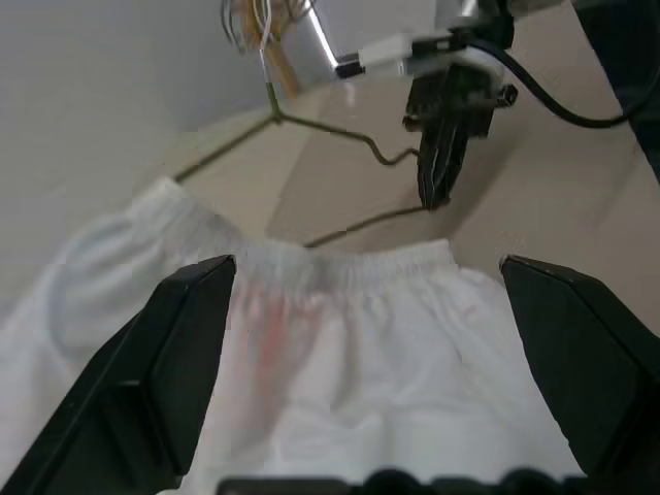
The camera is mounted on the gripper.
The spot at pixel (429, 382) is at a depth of 26.0 cm.
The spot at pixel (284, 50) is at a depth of 76.7 cm.
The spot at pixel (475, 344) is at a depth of 26.3 cm.
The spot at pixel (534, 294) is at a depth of 9.1 cm.
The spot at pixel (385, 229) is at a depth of 39.5 cm.
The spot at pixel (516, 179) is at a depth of 37.1 cm.
